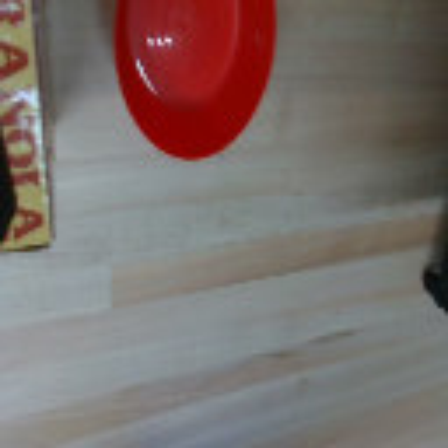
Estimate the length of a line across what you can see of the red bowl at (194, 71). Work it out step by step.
Physical size ≈ 11.3 cm
Opposite edges: (120, 80), (267, 80)
Size in the image = 267 - 120 = 147 px
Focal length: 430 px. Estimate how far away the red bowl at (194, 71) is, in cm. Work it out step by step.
Distance = focal length × physical size / size in the image = 430 × 11.3 / 147 = 33.1 cm
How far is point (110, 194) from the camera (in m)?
0.354
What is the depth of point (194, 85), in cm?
35.1
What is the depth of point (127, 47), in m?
0.320
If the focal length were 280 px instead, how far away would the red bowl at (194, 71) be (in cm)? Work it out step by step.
Distance = focal length × physical size / size in the image = 280 × 11.3 / 147 = 21.5 cm
